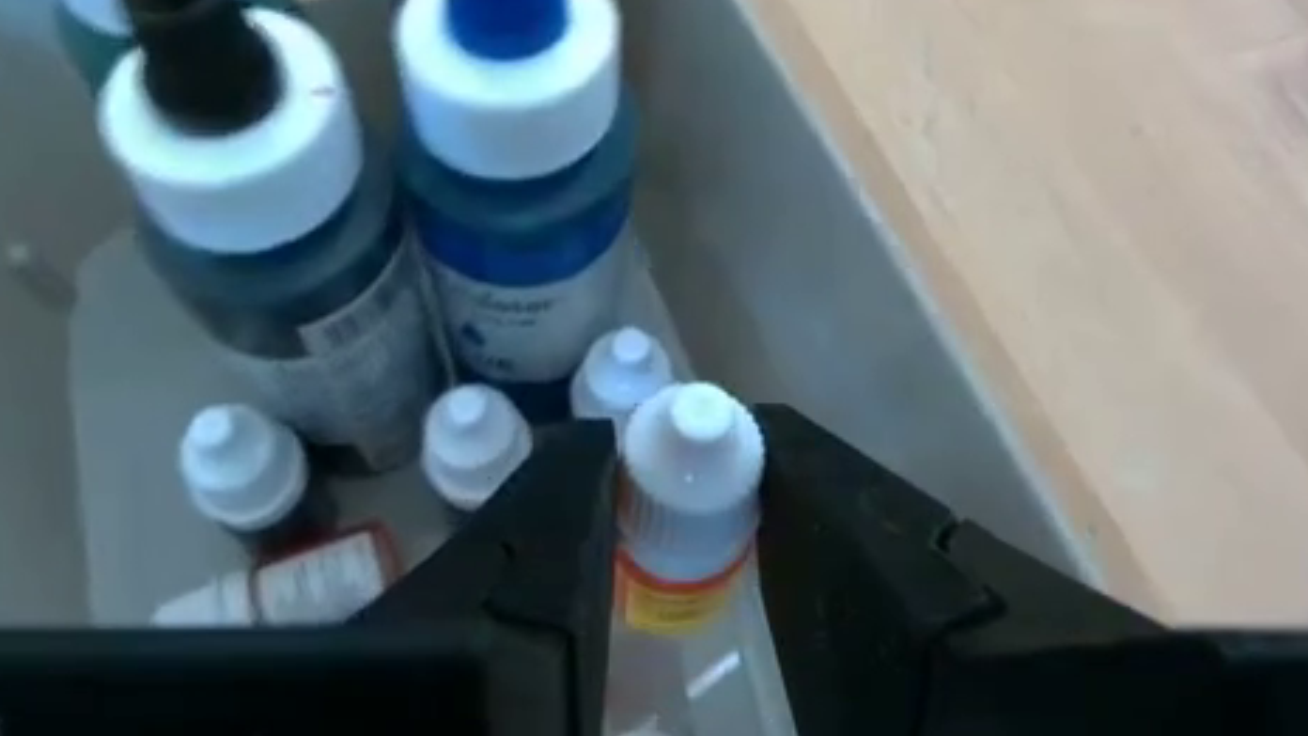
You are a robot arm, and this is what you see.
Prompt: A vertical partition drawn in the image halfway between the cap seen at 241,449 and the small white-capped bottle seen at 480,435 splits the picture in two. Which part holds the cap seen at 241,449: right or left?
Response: left

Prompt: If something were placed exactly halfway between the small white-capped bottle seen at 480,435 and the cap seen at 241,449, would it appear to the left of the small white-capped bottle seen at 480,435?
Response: yes

